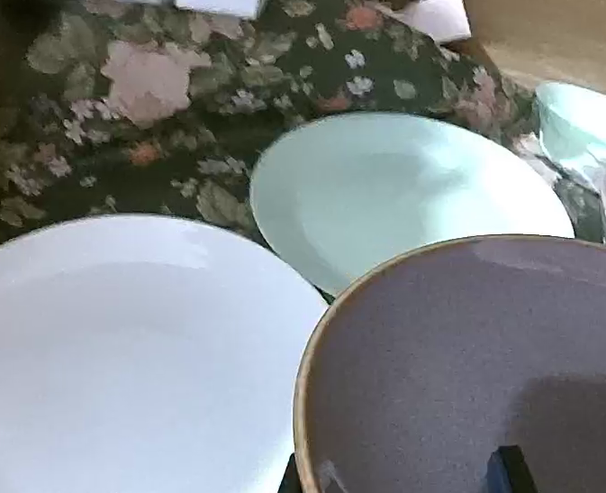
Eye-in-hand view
From the lens, the purple-grey plate at (596, 428) is about 13 cm away.
The distance from the camera to the spot at pixel (327, 406) is 12 cm.
The camera is separated from the spot at pixel (574, 260) by 18 cm.
Of the two, the spot at pixel (326, 433) and the spot at pixel (529, 367), the one nearest the camera is the spot at pixel (326, 433).
The actual distance between the purple-grey plate at (596, 428) and the spot at pixel (238, 80) is close to 26 cm.
The spot at pixel (238, 80) appears at a camera distance of 31 cm.
The z-distance from the camera to the spot at pixel (334, 60) is 32 cm.
